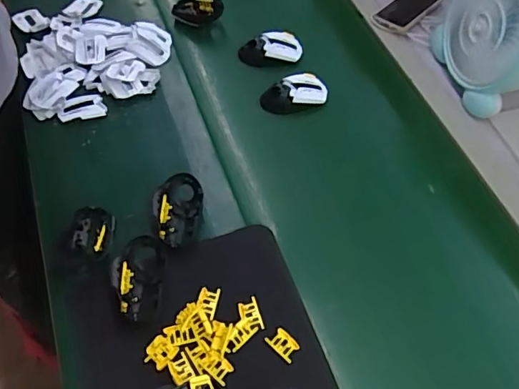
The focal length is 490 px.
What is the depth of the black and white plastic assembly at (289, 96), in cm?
90.1
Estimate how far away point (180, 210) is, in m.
0.731
